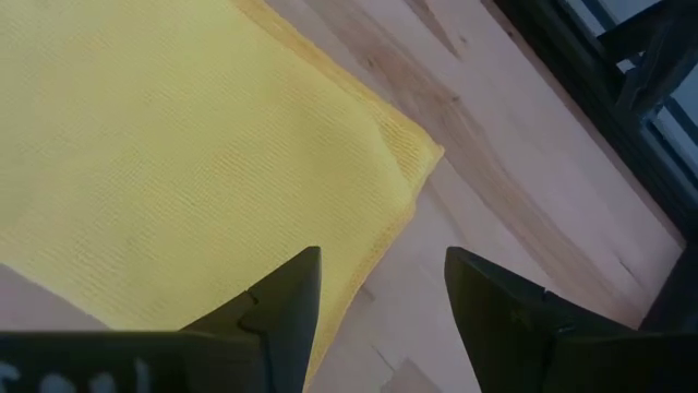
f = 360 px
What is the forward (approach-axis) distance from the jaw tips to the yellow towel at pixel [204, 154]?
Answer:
2.2 inches.
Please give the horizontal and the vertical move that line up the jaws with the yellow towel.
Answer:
About 2.9 inches left and 0.8 inches up.
